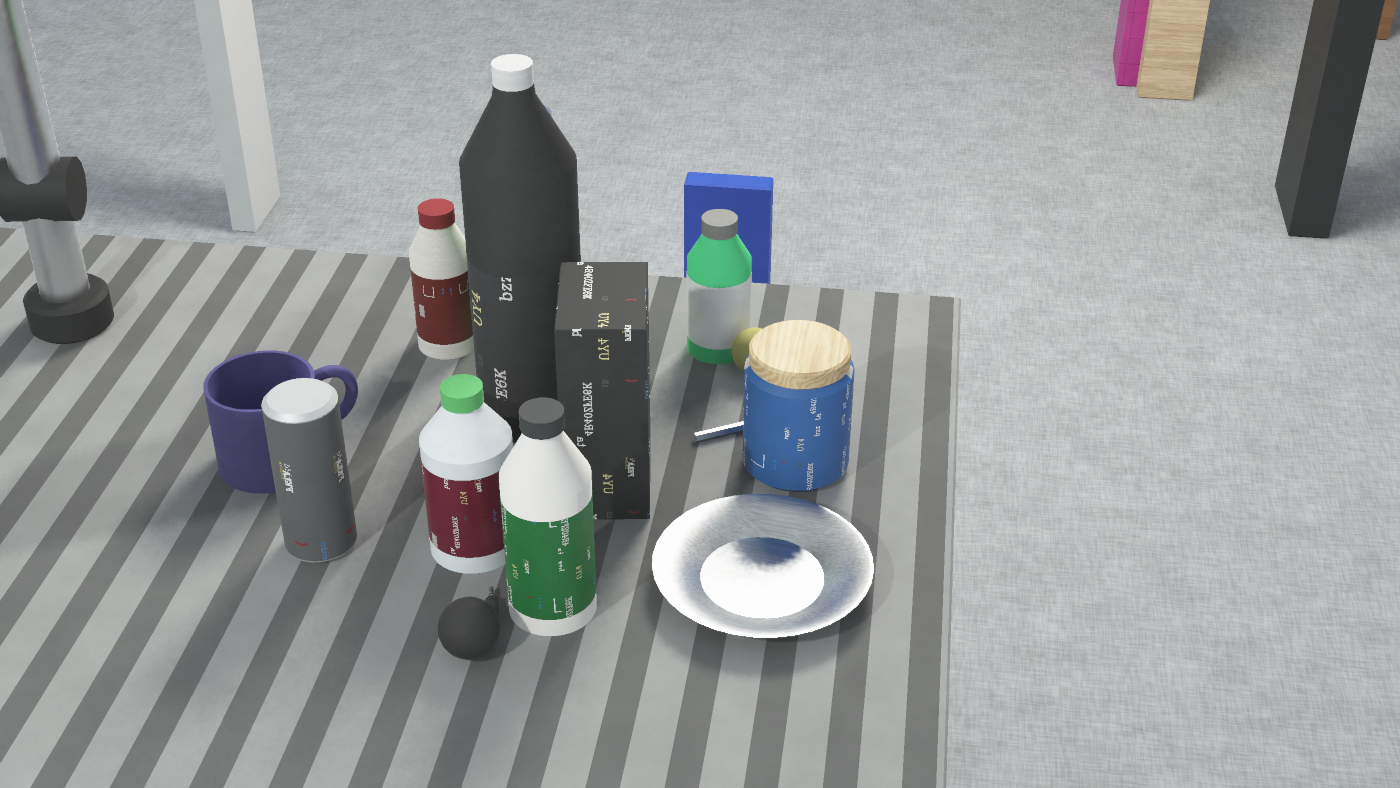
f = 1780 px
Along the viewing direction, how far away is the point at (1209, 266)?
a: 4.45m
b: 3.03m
b
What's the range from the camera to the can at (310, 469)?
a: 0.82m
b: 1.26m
b
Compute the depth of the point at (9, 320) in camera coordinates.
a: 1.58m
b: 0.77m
a
